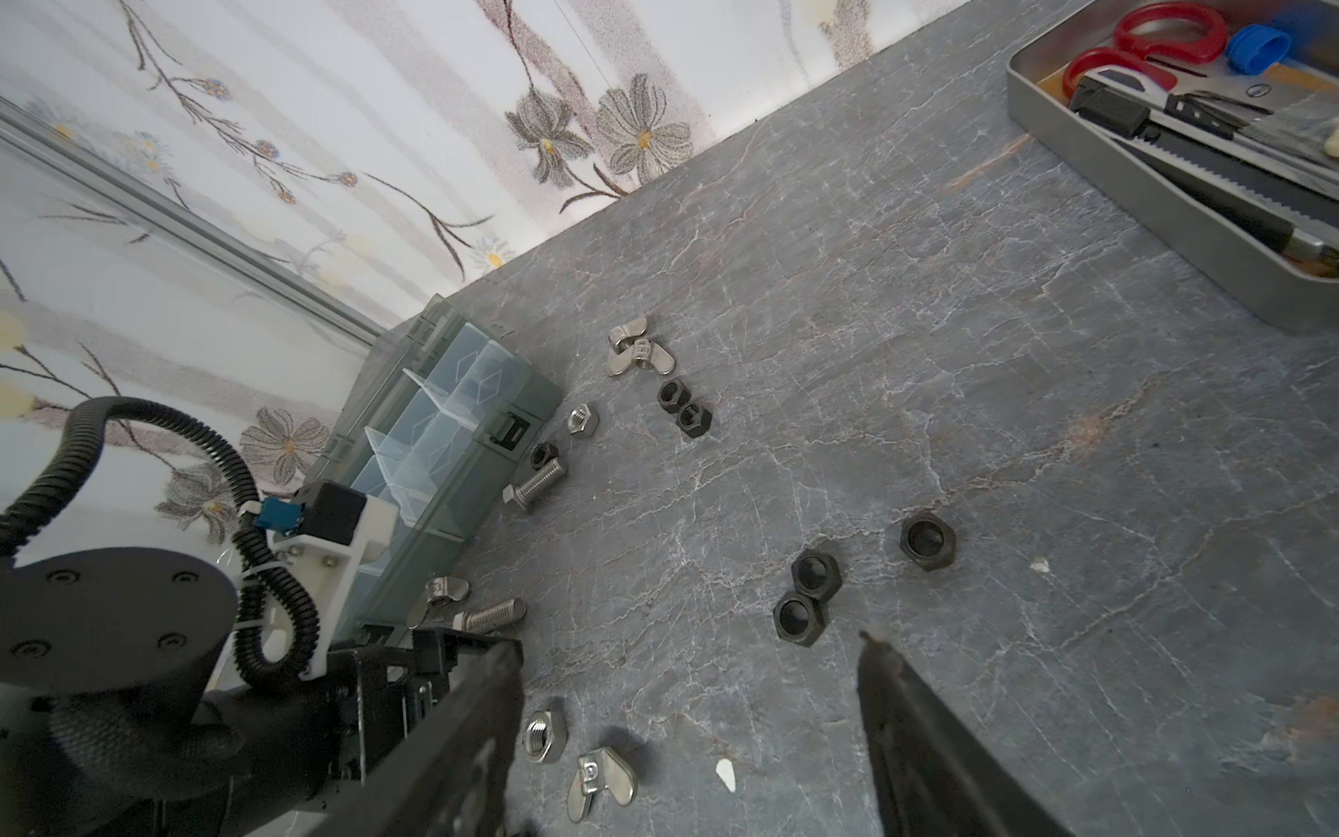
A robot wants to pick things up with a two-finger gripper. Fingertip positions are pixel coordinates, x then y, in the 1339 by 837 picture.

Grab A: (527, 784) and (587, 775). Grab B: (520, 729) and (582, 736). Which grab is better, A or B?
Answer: B

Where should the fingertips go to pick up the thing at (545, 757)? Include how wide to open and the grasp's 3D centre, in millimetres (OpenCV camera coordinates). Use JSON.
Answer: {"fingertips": [[522, 739], [577, 734]], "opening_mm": 45, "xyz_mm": [-81, 185, 278]}

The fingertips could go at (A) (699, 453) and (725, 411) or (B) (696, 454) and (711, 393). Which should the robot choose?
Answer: B

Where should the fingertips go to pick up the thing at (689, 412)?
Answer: [[676, 447], [716, 397]]

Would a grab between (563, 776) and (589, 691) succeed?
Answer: No

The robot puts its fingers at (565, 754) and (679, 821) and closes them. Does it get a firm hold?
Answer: Yes

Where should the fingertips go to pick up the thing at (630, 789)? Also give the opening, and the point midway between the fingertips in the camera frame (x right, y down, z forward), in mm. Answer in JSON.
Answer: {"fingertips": [[614, 825], [623, 722]], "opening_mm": 41, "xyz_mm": [-35, 180, 245]}

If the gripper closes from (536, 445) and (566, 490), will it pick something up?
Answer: No

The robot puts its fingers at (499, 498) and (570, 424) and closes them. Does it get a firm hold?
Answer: No

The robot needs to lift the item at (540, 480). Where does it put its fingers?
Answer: [[510, 513], [573, 447]]

